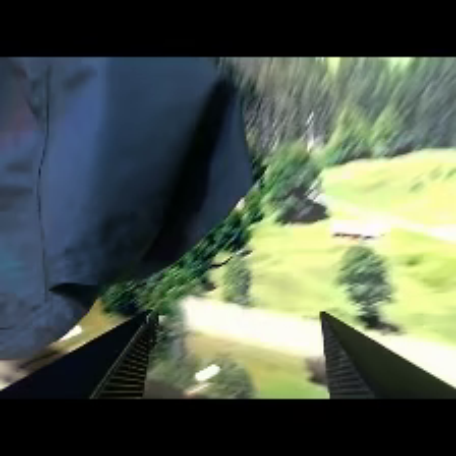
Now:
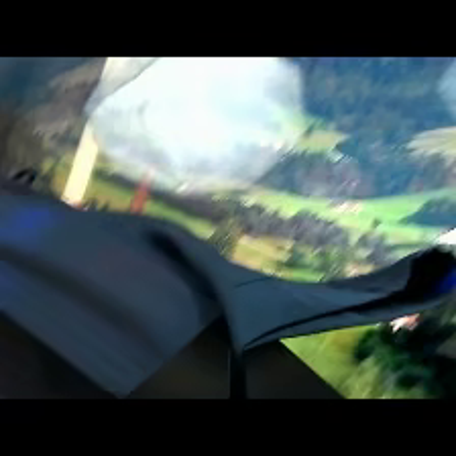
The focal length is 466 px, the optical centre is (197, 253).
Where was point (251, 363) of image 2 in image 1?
on the gripper
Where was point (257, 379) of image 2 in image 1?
on the gripper
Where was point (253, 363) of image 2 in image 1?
on the gripper
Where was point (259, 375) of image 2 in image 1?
on the gripper
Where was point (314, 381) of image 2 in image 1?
on the gripper
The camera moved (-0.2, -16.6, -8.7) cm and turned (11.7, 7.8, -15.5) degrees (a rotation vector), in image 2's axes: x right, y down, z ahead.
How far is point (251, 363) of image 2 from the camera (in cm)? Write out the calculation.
In image 1: it moves with the camera, so can't triangulate
Depth: about 12.5 cm
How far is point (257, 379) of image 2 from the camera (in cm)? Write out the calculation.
In image 1: it moves with the camera, so can't triangulate
Depth: about 11.5 cm
